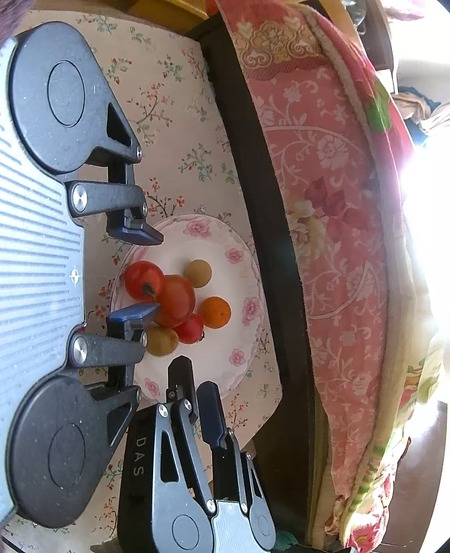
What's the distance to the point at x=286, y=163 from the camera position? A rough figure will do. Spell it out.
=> two hundred eighty-four millimetres
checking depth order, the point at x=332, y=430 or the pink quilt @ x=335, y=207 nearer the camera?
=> the pink quilt @ x=335, y=207
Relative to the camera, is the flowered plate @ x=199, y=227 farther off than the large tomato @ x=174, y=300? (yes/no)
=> yes
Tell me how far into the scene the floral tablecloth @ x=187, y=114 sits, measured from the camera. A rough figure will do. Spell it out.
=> two hundred fifty-eight millimetres
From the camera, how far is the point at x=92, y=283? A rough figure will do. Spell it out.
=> one hundred eighty-nine millimetres
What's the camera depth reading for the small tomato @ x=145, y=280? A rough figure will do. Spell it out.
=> one hundred seventy-three millimetres
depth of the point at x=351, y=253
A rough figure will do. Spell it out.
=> two hundred eighty-seven millimetres
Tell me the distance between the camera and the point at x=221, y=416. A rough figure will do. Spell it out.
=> one hundred seventy-three millimetres
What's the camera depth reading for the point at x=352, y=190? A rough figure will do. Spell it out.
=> two hundred sixty-three millimetres
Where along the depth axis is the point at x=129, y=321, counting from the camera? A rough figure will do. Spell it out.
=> one hundred eight millimetres
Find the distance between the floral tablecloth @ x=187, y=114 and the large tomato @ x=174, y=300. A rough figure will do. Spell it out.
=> two hundred sixteen millimetres
